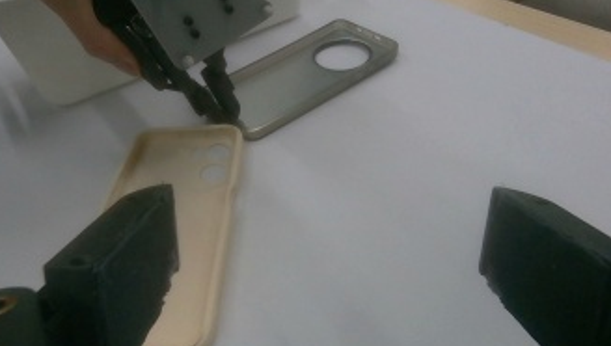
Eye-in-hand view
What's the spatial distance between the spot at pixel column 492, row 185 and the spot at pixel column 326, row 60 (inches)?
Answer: 7.3 in
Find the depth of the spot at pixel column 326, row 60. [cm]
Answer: 37.1 cm
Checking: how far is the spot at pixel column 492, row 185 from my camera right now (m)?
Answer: 0.259 m
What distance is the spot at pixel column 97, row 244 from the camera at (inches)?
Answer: 2.7 in
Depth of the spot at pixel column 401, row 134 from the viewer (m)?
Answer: 0.296 m
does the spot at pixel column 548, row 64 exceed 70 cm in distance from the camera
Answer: nope
